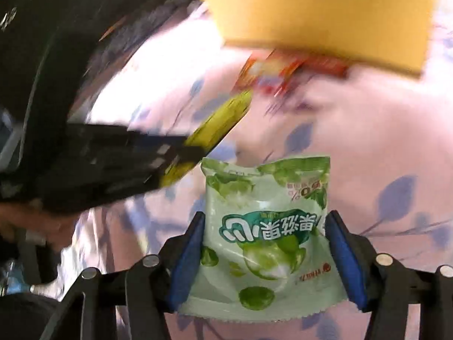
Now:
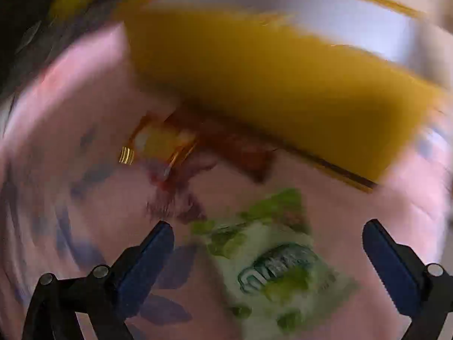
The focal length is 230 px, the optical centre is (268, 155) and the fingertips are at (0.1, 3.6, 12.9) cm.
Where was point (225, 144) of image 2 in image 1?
[314, 65]
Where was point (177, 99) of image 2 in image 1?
[268, 46]
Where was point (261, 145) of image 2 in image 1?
[339, 63]
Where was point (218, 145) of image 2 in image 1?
[310, 66]
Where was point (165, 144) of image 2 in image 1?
[273, 69]
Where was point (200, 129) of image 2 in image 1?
[295, 58]
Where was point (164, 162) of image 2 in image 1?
[276, 79]
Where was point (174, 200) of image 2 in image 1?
[286, 102]
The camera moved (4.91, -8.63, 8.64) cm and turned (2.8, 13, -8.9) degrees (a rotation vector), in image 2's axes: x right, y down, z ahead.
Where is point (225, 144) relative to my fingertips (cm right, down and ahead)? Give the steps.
In image 1: (314, 65)
Lens distortion: too large to triangulate
Depth by eye ≈ 19.7 cm
Right of the camera = (x - centre x) · depth / focal length = (225 - 268) · 19.7 / 230 = -3.7 cm
Down from the camera = (y - centre y) · depth / focal length = (144 - 155) · 19.7 / 230 = -0.9 cm
From the fingertips = (right, down, depth) - fingertips = (-3.7, -0.9, 19.7) - (0.1, 3.6, 12.9) = (-3.8, -4.5, 6.8) cm
Would closing now pinch that exact spot? no
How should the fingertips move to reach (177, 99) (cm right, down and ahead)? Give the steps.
In image 1: (268, 46)
Lens distortion: too large to triangulate
Depth by eye ≈ 23.0 cm
Right of the camera ≈ -9.8 cm
Down from the camera ≈ -6.1 cm
From the fingertips = (right, down, depth) - fingertips = (-9.8, -6.1, 23.0) - (0.1, 3.6, 12.9) = (-9.9, -9.7, 10.1) cm
Would closing now pinch that exact spot? no
